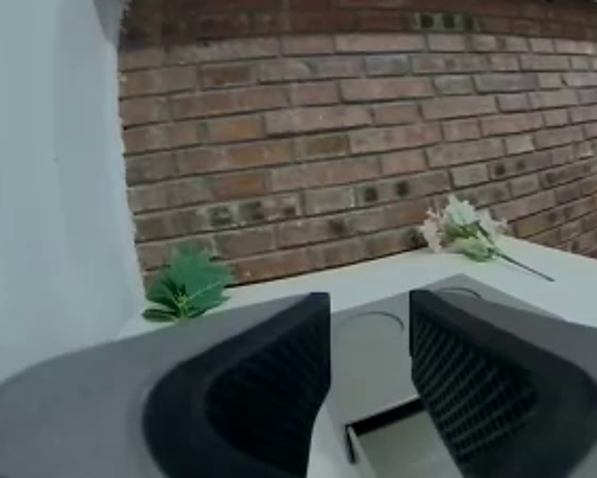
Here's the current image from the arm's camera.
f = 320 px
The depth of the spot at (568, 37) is 65.3 centimetres.
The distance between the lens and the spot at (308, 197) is 68.2 centimetres.
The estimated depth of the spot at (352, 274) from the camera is 67.0 centimetres.
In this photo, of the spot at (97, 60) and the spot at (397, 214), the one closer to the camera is the spot at (97, 60).
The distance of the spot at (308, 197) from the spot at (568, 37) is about 98.4 centimetres.
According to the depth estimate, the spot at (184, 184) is 65.5 centimetres from the camera.
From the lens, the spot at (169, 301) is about 57.0 centimetres away.
